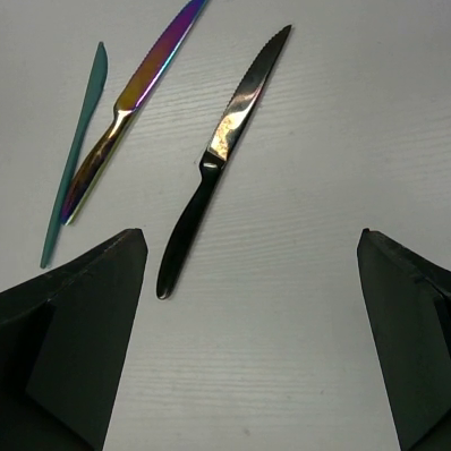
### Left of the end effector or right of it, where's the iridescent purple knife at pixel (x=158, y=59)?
Left.

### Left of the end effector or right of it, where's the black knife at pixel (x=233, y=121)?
Left.

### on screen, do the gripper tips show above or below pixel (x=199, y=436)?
Above.

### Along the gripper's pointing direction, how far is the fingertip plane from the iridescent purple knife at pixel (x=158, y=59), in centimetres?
~20.6 cm.

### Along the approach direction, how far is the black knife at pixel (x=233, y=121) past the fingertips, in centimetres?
~15.6 cm.

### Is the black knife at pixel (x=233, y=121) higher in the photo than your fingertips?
Yes.

